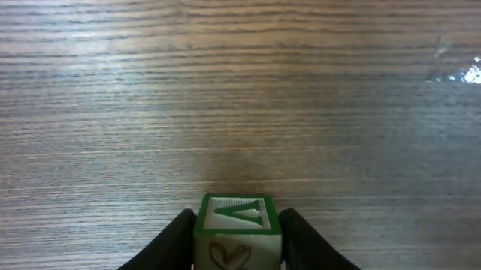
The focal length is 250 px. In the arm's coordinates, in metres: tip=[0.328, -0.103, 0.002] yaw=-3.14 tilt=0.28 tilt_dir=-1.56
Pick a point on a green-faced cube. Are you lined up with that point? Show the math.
Green-faced cube: at (238, 214)
Going straight down, the gripper lands at: (238, 221)
Gap right in the picture ≈ -0.001 m
Gap up in the picture ≈ 0.006 m
Picture right, in the arm's axes = (cos(yaw), sin(yaw)) = (cos(-3.14), sin(-3.14)) = (-1.000, -0.002)
Picture up, in the arm's axes = (-sin(yaw), cos(yaw)) = (0.002, -1.000)
Move = gap right × picture right + gap up × picture up = -0.001 × (-1.000, -0.002) + 0.006 × (0.002, -1.000) = (0.001, -0.006) m
New position = tip + move = (0.328, -0.103) + (0.001, -0.006) = (0.329, -0.109) m
Length of the move = √(0.001² + (-0.006)²) = 0.006 m
Lined up (within 0.02 m)? 0.006 < 0.02, so yes
